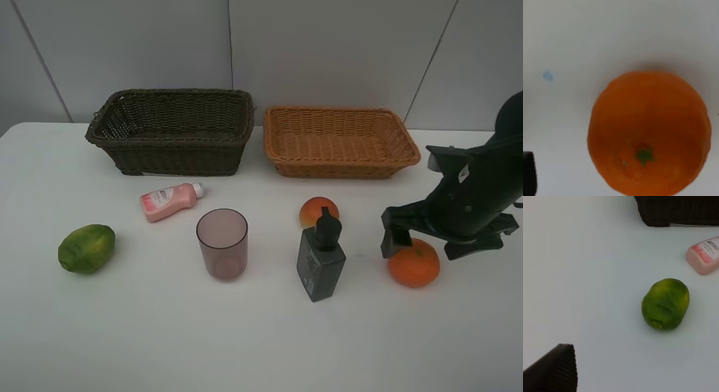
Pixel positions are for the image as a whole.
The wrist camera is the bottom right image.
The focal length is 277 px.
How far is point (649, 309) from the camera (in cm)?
36.3
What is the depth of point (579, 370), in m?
0.347
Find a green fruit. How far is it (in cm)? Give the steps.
Position in the image: (666, 304)
Edges: (655, 328), (675, 279)
Apparent span = √((675 − 655)² + (328 − 279)²) = 53 px
Physical span ≈ 7.4 cm
Depth = focal length × physical span / apparent span = 277 × 7.4 / 53 = 38.7 cm
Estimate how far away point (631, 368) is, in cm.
35.2
